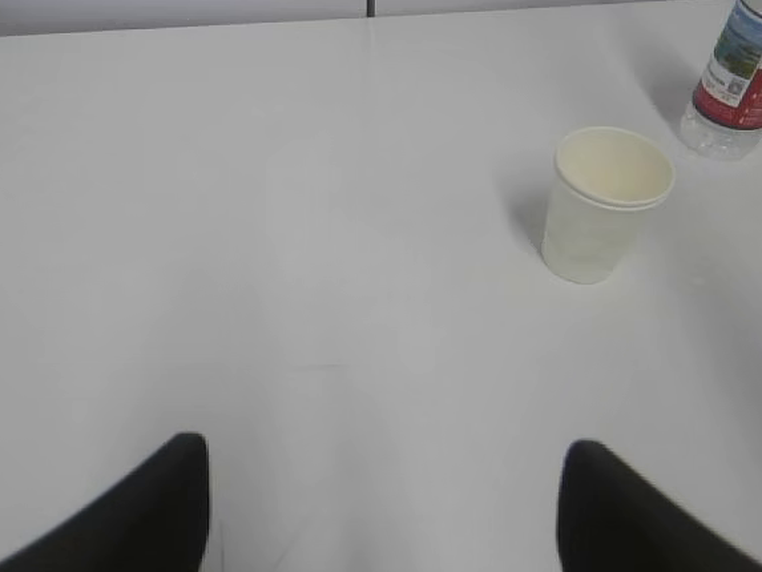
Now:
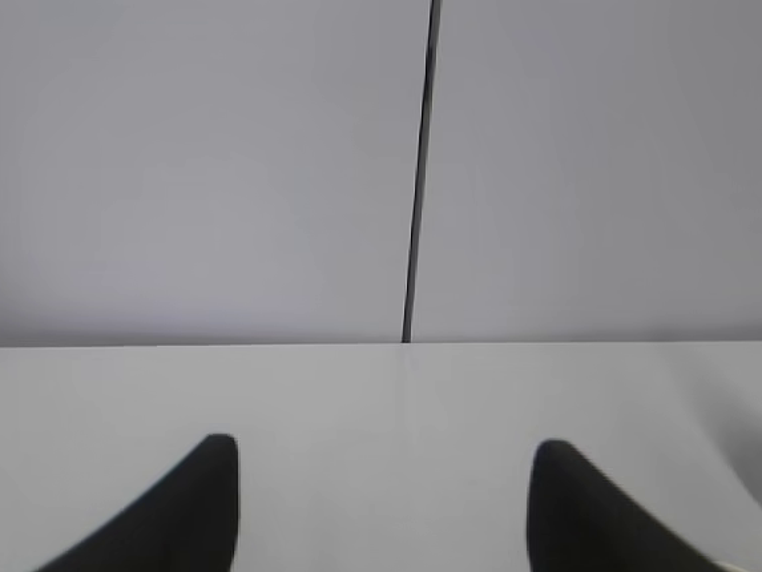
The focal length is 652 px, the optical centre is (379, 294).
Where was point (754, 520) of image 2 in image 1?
[658, 132]
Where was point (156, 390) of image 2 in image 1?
[143, 59]
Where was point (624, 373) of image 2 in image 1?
[570, 28]
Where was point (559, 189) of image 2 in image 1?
out of view
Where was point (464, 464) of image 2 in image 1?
[421, 105]
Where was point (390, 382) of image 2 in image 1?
[356, 46]
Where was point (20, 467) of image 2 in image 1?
[41, 121]
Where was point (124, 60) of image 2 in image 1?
out of view
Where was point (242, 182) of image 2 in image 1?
out of view
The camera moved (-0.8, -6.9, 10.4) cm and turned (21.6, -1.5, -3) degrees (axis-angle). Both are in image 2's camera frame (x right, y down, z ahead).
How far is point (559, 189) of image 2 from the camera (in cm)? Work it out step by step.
In image 1: out of view, so can't triangulate
Depth ≈ 61.6 cm
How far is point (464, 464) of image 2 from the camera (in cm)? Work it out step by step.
In image 1: (421, 105)
Lens distortion: small
Without the rotation = (421, 105) rotated by (-21.6, 1.5, 3) degrees = (440, 359)
Disparity in y = 359 − 464 = -105 px
Pixels from centre = 359 − 294 = 65 px
Depth = (focal length × move down − pixels from centre × move ahead) ÷ disparity = (652 × (-6.9) − 65 × 10.4) ÷ (-105) = (-4498.8 − 676) ÷ (-105) = -5174.8 ÷ (-105) = 49.3 cm
